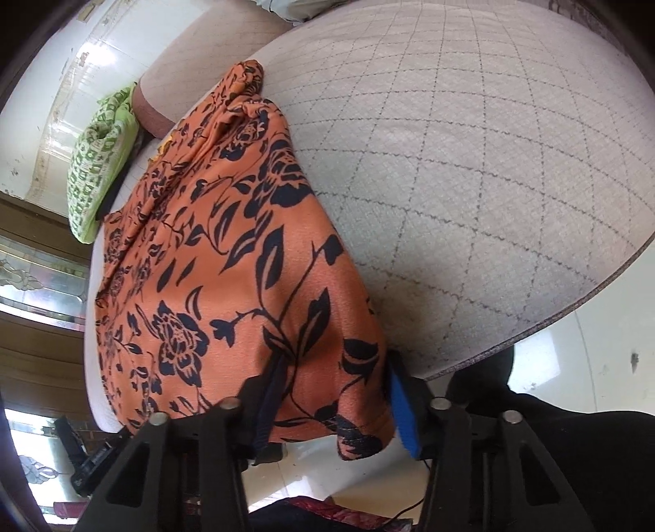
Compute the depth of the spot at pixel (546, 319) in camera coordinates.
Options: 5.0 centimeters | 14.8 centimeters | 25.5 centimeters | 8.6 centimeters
8.6 centimeters
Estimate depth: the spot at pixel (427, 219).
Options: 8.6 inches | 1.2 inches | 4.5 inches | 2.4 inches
4.5 inches
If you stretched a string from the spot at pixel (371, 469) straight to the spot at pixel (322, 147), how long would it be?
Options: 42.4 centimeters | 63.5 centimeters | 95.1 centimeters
63.5 centimeters
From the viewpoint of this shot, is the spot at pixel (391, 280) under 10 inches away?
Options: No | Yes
Yes
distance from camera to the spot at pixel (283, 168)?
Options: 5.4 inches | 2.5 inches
5.4 inches
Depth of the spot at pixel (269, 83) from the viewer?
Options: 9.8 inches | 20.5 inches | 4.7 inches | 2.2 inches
9.8 inches
